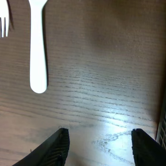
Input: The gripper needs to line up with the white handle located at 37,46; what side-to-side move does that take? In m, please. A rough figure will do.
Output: My estimate is 0.07 m to the left.
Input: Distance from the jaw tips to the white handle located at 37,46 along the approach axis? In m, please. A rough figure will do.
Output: 0.11 m from the fingertips.
